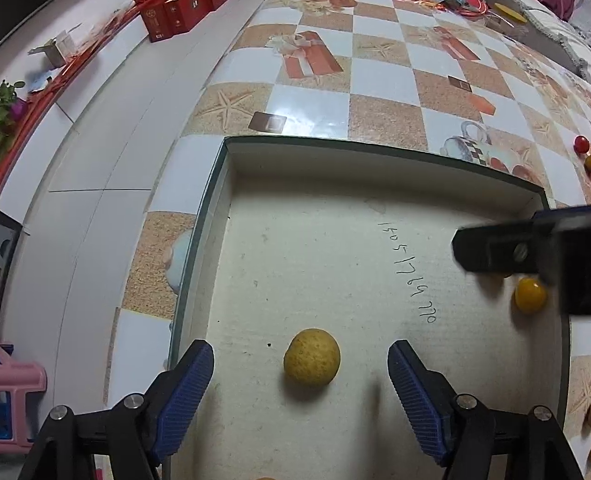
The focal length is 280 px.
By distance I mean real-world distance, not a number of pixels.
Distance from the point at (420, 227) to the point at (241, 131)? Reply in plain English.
Around 14.0 cm, point to point.
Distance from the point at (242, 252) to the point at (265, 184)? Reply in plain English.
Around 4.6 cm, point to point.
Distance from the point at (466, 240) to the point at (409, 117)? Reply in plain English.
Around 14.8 cm, point to point.
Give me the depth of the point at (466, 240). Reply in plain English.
It's 9.7 cm away.
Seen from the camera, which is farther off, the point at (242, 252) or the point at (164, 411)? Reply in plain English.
The point at (242, 252), by depth.
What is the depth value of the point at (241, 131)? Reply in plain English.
Its depth is about 19.6 cm.
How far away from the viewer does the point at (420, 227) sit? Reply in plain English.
15.9 cm or so.
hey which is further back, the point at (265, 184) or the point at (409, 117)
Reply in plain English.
That's the point at (409, 117).
